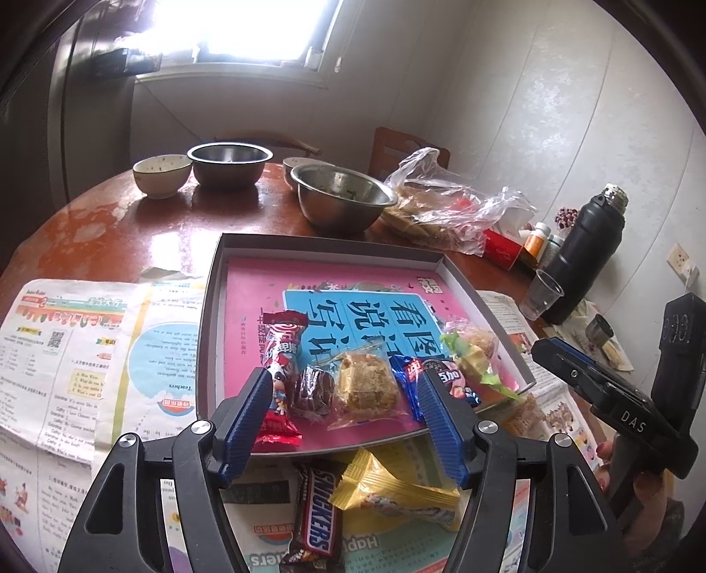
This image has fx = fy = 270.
**Tell me how far it is between point (222, 212) and point (359, 503). (in millimetres)**
413 mm

**Would you say point (380, 535) lies more than 300 mm from where the camera is?**
no

**whats closer to the camera point (468, 164) or point (222, 212)**
point (222, 212)

**I want to know how far point (341, 404) is from the camera. (in millimetres)**
174 mm

**point (198, 275) further than 400 mm from cam**
no

**Work out which of point (477, 295) and point (359, 503) is closer to the camera.**
point (359, 503)

**how far apart point (468, 164) and point (198, 275)
(in millimetres)**
1256 mm

